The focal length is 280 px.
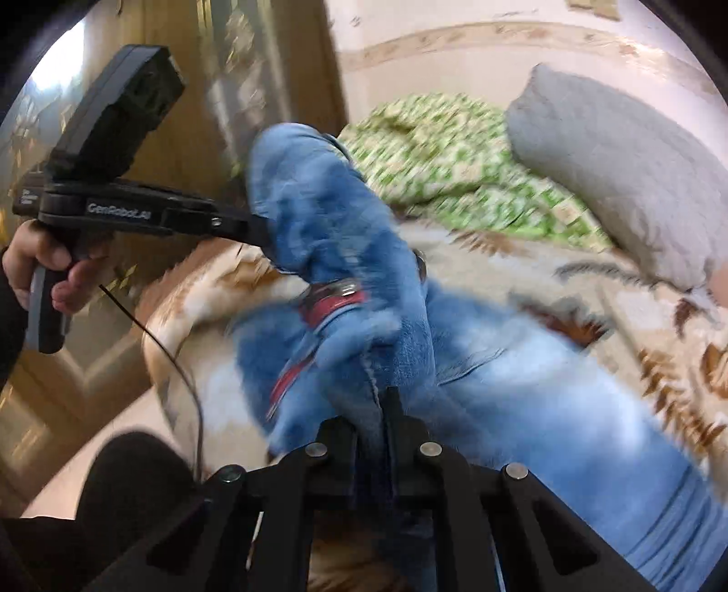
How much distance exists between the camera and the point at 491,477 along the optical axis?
0.067 metres

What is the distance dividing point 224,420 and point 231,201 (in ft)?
2.955

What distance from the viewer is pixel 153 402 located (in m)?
0.872

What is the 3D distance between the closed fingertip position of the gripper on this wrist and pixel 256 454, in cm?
13.4

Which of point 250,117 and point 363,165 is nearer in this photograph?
point 363,165

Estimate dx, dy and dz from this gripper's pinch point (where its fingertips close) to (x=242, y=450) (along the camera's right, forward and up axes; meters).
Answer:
(-0.106, 0.070, -0.071)

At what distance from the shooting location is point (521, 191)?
1.428ft

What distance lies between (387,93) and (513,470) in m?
1.270

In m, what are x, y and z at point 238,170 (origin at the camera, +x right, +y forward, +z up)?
(-0.466, 0.823, 0.539)

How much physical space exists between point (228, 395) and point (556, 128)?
0.689 meters

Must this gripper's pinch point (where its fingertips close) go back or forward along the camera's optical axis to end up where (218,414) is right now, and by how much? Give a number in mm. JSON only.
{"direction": "forward", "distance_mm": 97}

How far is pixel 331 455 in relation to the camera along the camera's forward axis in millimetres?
79

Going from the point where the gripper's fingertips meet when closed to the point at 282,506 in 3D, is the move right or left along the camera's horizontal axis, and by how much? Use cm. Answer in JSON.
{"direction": "left", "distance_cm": 2.2}

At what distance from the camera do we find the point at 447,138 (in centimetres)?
47.2

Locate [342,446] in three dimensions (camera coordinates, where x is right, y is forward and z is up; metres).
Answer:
(-0.008, 0.083, -0.040)

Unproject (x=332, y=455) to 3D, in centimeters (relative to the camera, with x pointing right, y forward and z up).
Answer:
(-1.1, 7.9, -4.1)

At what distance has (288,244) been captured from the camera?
0.160 meters

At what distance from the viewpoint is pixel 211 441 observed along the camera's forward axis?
0.207 metres

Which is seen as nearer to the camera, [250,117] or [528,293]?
[528,293]

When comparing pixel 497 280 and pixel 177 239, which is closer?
pixel 497 280

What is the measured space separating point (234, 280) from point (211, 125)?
729 millimetres

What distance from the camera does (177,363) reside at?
289 millimetres

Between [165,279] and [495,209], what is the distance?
26.53 inches

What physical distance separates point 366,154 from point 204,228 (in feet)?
1.712

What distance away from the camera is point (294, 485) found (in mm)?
62

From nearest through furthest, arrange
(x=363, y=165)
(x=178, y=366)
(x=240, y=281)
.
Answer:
(x=178, y=366) → (x=240, y=281) → (x=363, y=165)

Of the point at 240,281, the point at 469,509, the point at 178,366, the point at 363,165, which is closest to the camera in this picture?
the point at 469,509
